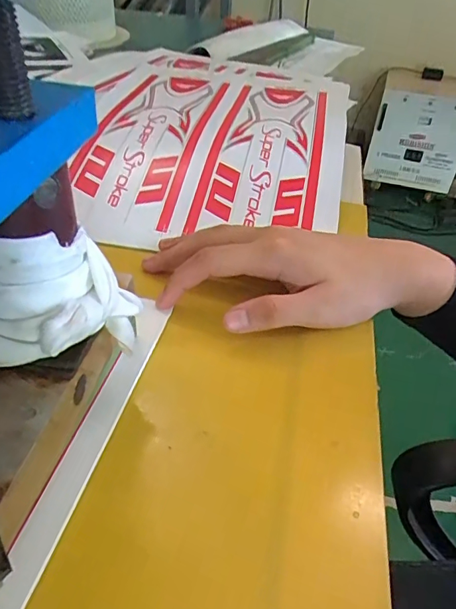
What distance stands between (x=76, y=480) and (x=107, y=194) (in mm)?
234

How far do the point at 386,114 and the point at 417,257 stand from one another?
6.231 ft

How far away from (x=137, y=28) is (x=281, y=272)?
111.8cm

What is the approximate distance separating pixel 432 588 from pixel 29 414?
36.0 centimetres

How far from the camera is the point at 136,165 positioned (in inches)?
15.43

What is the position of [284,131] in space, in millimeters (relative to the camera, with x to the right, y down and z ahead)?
(51, -156, 429)

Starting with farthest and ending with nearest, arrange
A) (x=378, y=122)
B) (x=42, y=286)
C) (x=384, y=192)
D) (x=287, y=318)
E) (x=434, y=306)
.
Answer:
1. (x=384, y=192)
2. (x=378, y=122)
3. (x=434, y=306)
4. (x=287, y=318)
5. (x=42, y=286)

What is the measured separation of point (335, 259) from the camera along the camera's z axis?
282mm

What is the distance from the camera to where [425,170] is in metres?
2.062

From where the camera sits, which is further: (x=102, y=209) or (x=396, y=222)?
(x=396, y=222)

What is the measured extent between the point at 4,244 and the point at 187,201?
213 millimetres

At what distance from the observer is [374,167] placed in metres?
2.076

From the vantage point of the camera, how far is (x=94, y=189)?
0.377m

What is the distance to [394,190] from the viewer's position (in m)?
2.103

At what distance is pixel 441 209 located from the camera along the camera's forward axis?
2.058m

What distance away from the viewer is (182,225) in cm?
35.9

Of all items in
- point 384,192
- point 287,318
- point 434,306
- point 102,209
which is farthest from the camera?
point 384,192

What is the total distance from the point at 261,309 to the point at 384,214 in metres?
1.856

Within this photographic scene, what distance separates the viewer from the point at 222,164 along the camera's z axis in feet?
1.279

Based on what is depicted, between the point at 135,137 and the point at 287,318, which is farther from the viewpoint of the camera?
the point at 135,137

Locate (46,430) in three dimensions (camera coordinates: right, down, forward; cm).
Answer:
(-6.9, 4.8, 18.2)

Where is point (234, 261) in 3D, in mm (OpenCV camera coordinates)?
(4, -25, 283)

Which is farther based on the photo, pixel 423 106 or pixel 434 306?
pixel 423 106
